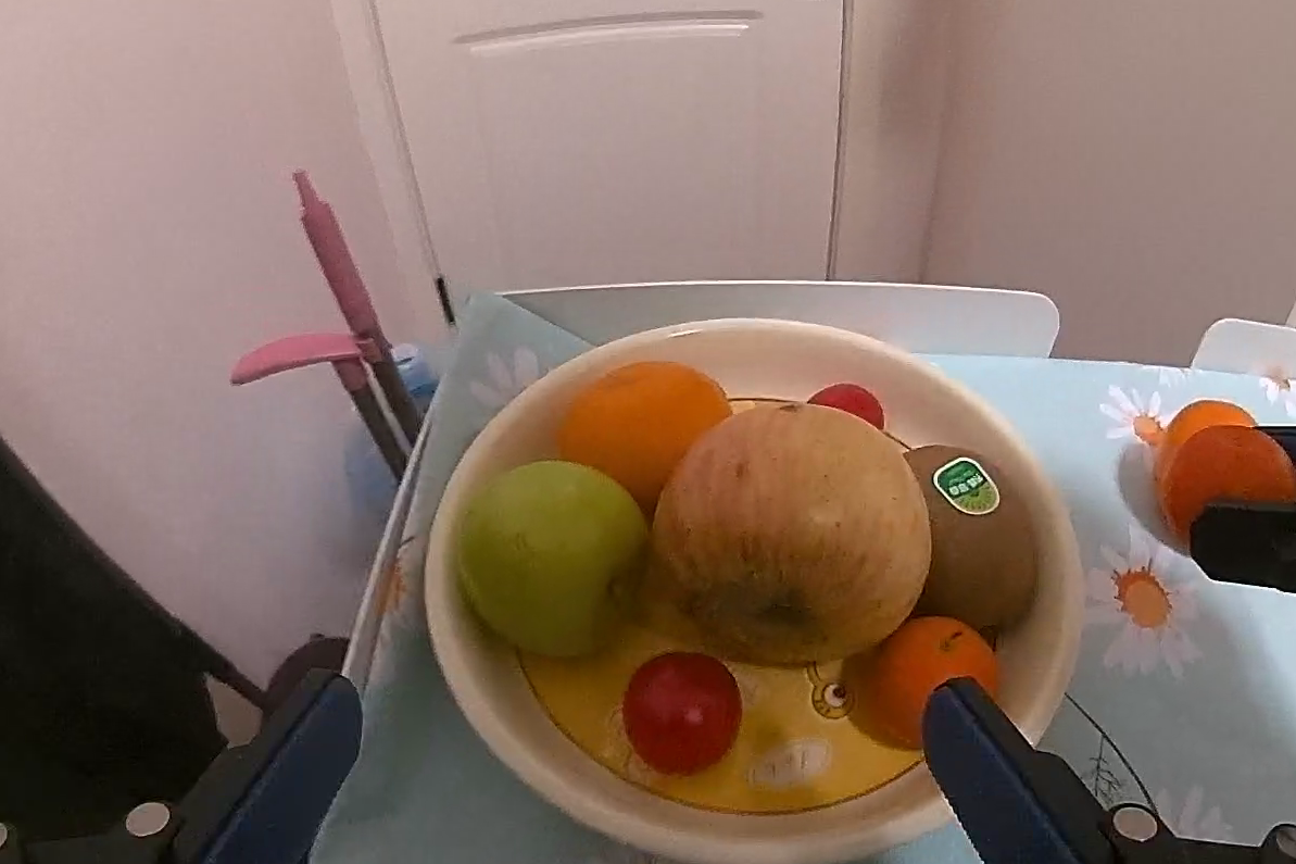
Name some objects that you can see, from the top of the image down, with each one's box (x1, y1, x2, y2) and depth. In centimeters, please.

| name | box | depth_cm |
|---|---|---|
| pink handled tool | [230, 171, 421, 479] | 42.1 |
| white chair | [506, 281, 1059, 358] | 27.3 |
| red cherry tomato | [809, 383, 884, 430] | 23.1 |
| brown kiwi | [905, 446, 1037, 634] | 17.1 |
| green apple | [457, 461, 649, 658] | 16.8 |
| red cherry tomato | [622, 652, 742, 775] | 15.8 |

